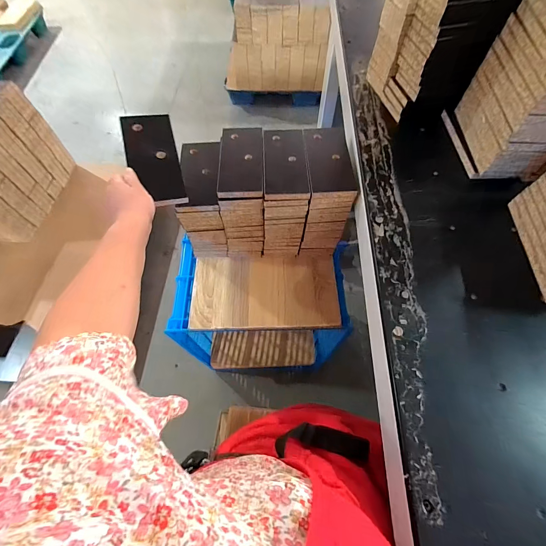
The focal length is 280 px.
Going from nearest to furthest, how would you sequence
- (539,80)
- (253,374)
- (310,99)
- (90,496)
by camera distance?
(90,496)
(539,80)
(253,374)
(310,99)

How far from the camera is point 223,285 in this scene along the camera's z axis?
2.420 feet

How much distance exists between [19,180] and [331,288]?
1.71 meters

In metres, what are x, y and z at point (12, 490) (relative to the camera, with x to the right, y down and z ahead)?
(-0.107, 0.090, 0.117)

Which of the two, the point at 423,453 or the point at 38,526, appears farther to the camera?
the point at 423,453

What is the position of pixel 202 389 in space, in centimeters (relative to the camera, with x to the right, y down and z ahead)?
(-33.4, 55.4, 135.3)

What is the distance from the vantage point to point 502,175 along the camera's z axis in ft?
1.72

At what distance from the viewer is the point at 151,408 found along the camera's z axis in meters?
0.24

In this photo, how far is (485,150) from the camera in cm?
51.2

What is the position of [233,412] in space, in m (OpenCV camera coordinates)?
(-0.078, 0.279, 0.567)

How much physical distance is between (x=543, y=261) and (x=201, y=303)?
65.9cm

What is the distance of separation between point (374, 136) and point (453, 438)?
1.838ft

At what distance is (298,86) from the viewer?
83.73 inches

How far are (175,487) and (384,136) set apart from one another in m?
0.67

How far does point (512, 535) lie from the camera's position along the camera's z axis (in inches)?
12.69

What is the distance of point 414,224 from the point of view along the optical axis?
52.4 centimetres

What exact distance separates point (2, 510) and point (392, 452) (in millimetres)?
400

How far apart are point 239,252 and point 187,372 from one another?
2.751 feet

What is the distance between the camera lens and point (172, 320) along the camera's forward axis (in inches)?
27.78

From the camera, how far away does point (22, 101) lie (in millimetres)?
1453

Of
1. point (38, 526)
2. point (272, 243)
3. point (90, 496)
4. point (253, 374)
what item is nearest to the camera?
point (38, 526)

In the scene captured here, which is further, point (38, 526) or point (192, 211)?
point (192, 211)

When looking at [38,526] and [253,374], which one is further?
[253,374]
